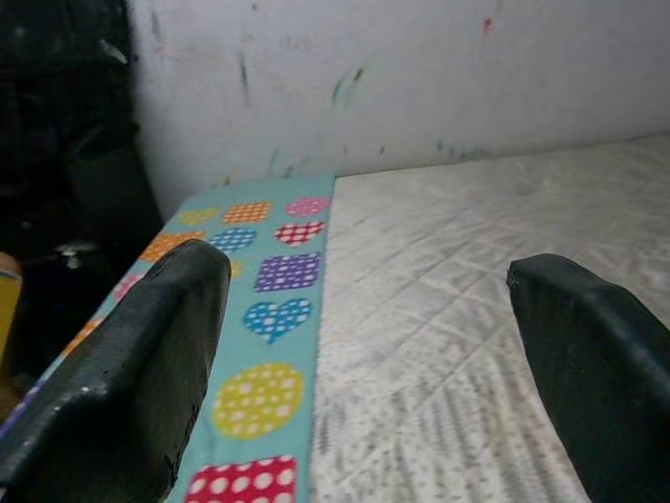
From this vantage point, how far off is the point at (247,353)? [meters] About 0.692 m
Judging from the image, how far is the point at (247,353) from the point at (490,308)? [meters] About 0.404 m
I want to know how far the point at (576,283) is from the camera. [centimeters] About 8.2 cm
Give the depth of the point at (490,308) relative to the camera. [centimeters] About 70.2 cm
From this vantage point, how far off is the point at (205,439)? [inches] About 21.9 in
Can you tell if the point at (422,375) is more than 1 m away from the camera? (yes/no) No
